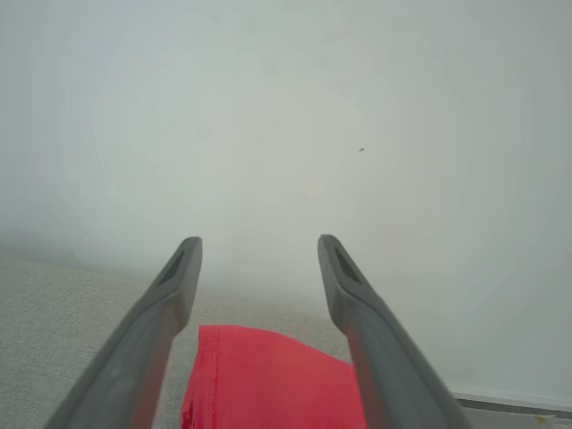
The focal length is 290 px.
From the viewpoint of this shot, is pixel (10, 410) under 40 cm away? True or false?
True.
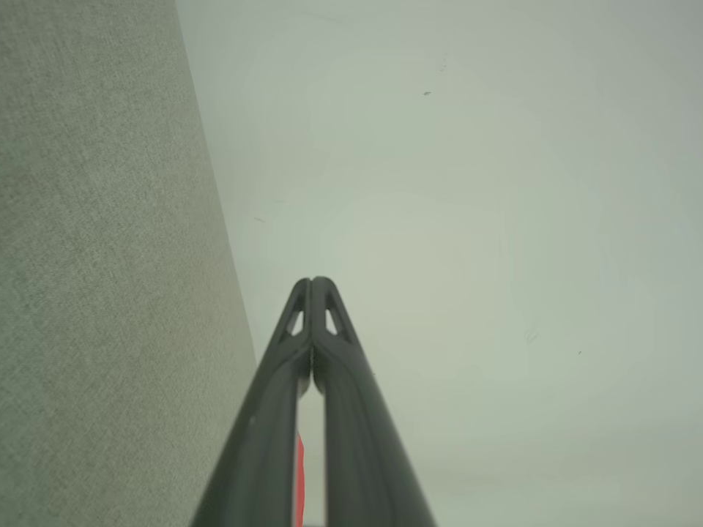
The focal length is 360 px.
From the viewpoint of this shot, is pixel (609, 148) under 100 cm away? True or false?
True.
